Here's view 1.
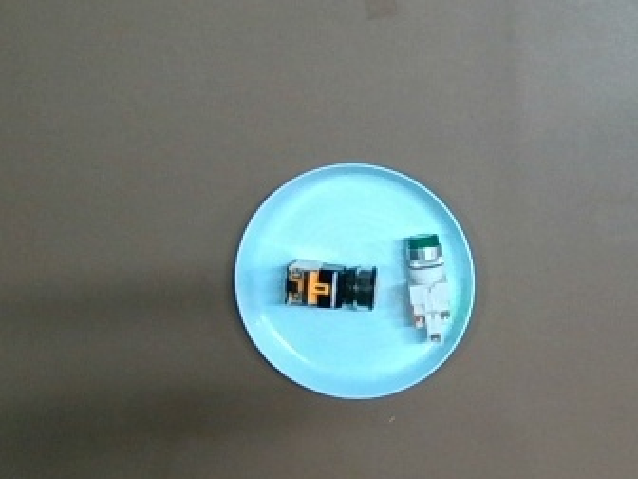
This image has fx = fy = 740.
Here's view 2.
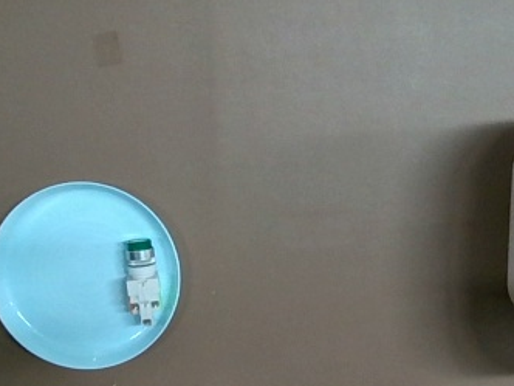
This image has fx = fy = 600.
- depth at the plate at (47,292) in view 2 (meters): 0.587
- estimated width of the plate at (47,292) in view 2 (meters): 0.186
